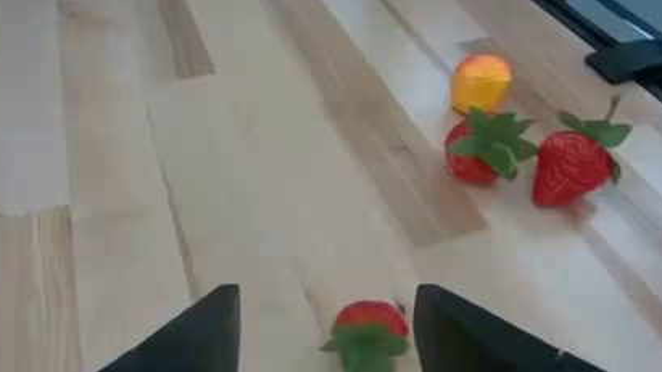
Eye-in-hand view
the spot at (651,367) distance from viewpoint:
7.6 inches
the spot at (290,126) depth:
10.9 inches
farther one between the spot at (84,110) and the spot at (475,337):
the spot at (84,110)
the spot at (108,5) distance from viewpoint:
14.0 inches
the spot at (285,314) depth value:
7.8 inches
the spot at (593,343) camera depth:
7.9 inches
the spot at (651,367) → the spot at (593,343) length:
0.8 inches
